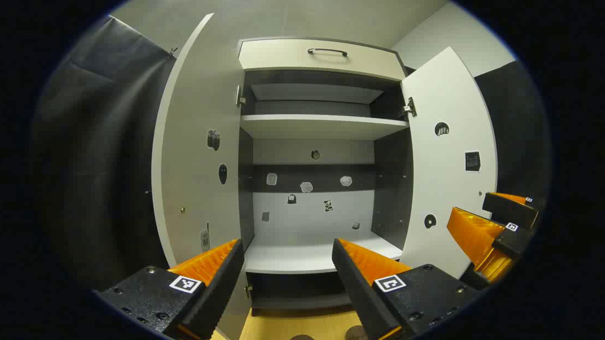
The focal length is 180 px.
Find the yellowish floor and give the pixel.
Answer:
(288, 323)

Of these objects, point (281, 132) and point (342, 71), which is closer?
point (342, 71)

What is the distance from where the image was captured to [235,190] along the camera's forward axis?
0.431m

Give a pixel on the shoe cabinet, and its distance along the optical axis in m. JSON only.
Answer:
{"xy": [321, 129], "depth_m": 0.569}

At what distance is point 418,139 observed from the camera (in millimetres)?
426

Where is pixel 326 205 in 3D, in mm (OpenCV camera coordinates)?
(105, 177, 742)

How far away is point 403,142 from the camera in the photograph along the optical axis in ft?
1.673

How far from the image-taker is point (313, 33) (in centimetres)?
103.1

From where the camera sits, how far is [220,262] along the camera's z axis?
0.100m

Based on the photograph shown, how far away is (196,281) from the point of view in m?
0.063

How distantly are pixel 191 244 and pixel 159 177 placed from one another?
0.401ft

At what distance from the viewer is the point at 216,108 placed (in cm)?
28.5

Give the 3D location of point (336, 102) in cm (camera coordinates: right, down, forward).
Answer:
(16.2, -35.0, 74.9)

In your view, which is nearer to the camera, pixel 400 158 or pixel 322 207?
pixel 400 158

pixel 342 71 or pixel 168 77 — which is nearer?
pixel 342 71

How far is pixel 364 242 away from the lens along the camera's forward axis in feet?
1.985

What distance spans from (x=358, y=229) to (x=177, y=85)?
85.8 cm

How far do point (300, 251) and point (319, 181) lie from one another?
33.4cm

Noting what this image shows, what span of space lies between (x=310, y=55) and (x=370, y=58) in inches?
8.00
